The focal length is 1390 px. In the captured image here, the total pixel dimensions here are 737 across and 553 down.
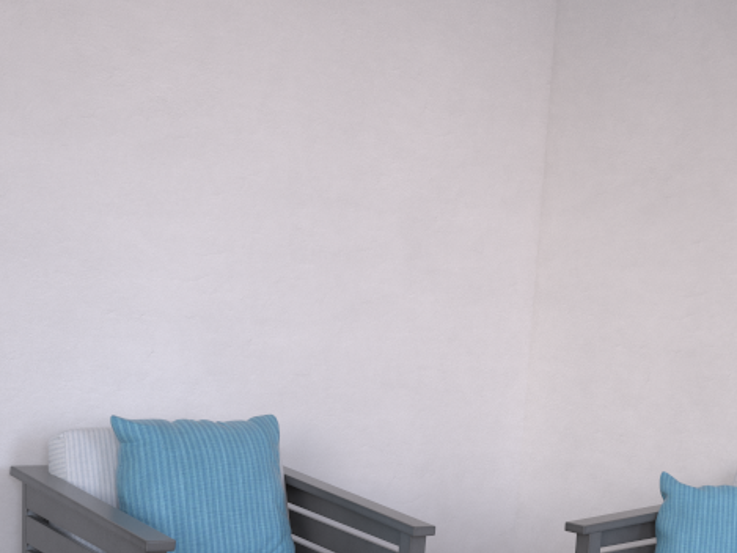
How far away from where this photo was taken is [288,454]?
4.43 m

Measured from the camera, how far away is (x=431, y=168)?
4.76 m

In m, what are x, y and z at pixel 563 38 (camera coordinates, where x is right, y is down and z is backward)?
(0.72, -0.88, -5.09)

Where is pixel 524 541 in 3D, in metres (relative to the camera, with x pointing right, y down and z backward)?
(0.56, 0.96, -5.05)

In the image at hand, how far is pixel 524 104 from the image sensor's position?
16.5ft

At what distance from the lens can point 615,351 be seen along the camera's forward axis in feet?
15.7

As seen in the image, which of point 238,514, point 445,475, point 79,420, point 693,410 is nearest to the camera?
point 238,514

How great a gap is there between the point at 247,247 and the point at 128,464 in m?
0.88

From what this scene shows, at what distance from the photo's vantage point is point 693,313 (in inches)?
179

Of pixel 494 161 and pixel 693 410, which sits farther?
pixel 494 161

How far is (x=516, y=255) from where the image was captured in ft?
16.5

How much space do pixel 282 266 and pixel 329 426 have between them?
1.81 ft

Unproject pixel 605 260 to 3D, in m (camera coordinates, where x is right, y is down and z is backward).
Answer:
(0.83, -0.06, -4.85)

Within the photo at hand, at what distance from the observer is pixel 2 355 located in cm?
382

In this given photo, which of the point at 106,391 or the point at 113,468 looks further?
the point at 106,391

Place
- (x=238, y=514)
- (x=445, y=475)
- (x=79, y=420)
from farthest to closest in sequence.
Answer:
(x=445, y=475), (x=79, y=420), (x=238, y=514)

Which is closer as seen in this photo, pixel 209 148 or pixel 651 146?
pixel 209 148

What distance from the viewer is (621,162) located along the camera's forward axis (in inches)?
190

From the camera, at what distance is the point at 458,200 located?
4.85 m

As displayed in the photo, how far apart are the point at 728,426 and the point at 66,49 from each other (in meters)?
2.31

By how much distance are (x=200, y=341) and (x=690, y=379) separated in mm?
1593

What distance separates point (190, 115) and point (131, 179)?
27cm

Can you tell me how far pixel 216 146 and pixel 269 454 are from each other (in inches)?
37.9
